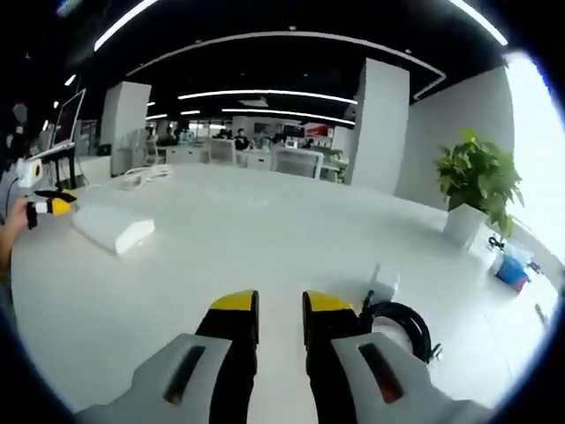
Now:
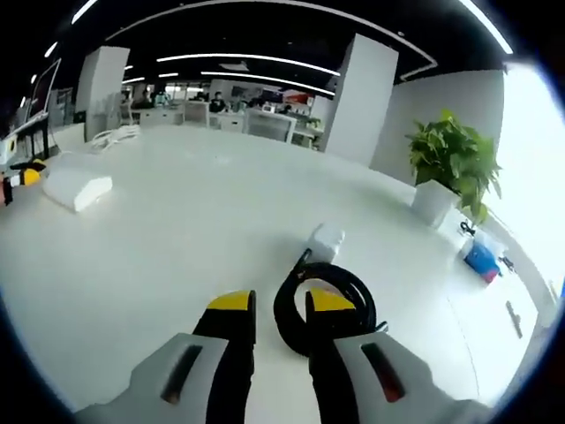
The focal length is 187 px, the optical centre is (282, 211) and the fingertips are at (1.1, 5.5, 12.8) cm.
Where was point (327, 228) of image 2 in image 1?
[384, 268]
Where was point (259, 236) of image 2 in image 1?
[302, 276]
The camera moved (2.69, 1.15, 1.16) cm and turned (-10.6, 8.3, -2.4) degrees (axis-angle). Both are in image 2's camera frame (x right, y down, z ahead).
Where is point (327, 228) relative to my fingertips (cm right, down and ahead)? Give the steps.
In image 1: (384, 268)
Lens distortion: too large to triangulate
Depth by eye ~ 20.7 cm
Right of the camera = (x - centre x) * depth / focal length = (327 - 282) * 20.7 / 187 = 5.0 cm
Down from the camera = (y - centre y) * depth / focal length = (228 - 211) * 20.7 / 187 = 1.9 cm
Offset = (right, down, depth) - fingertips = (5.0, 1.9, 20.7) - (1.1, 5.5, 12.8) = (3.9, -3.6, 7.9) cm
Between the fingers? no
